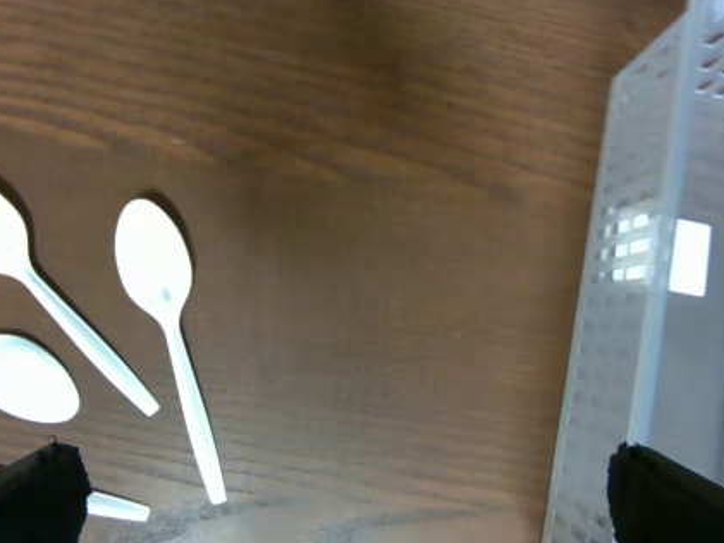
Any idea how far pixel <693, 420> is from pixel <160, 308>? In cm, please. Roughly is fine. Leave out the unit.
32
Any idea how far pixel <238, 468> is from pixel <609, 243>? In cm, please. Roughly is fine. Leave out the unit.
24
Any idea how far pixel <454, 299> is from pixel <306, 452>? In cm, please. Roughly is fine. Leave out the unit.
12
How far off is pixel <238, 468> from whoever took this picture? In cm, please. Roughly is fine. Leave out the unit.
30
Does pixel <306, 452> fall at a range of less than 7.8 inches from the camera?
no
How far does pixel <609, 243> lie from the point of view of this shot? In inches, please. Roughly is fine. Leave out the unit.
12
